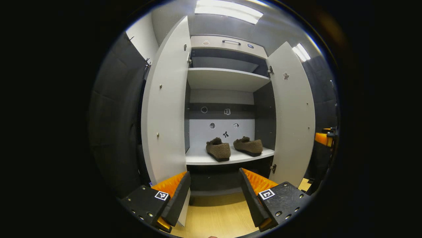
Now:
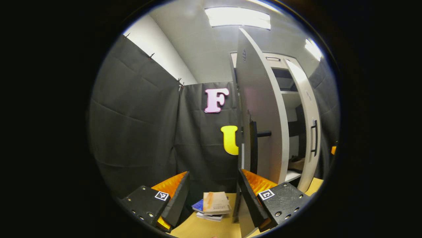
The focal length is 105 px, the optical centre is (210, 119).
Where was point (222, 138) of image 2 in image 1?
hidden
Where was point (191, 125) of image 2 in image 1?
hidden
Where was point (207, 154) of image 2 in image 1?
hidden
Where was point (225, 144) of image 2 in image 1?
hidden
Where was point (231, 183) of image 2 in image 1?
hidden
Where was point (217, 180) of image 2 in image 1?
hidden
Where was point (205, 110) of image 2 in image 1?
hidden
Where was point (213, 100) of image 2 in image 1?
hidden
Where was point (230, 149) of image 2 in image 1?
hidden
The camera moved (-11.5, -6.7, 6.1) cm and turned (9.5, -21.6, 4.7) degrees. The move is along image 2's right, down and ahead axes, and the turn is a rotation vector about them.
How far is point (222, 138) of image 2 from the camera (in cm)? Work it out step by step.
Match in image 1: hidden, so can't triangulate
Depth by eye ≈ 111.4 cm
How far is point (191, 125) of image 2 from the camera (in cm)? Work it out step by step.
Match in image 1: hidden, so can't triangulate
Depth by eye ≈ 120.2 cm
